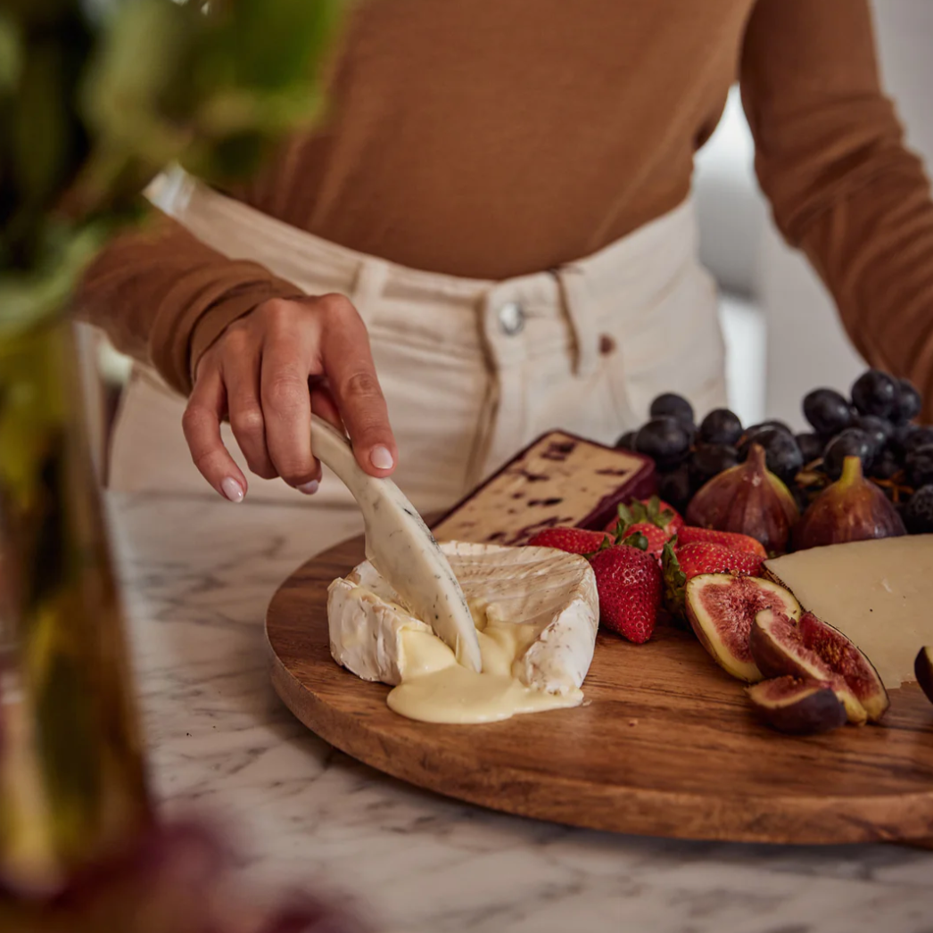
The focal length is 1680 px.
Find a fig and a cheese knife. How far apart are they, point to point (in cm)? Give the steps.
Fig: pixel (818, 661), depth ≈ 60.1 cm
Cheese knife: pixel (402, 547), depth ≈ 61.5 cm
Difference across the image ≈ 15.5 cm
Depth difference = 61.5 - 60.1 = 1.4 cm
Total distance = √(difference across the image² + depth difference²) = √(15.5² + 1.4²) = 15.6 cm
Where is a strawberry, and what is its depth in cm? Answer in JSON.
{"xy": [702, 565], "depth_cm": 67.3}
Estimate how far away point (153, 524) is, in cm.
87.5
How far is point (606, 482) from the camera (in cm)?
77.1
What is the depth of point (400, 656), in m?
0.61
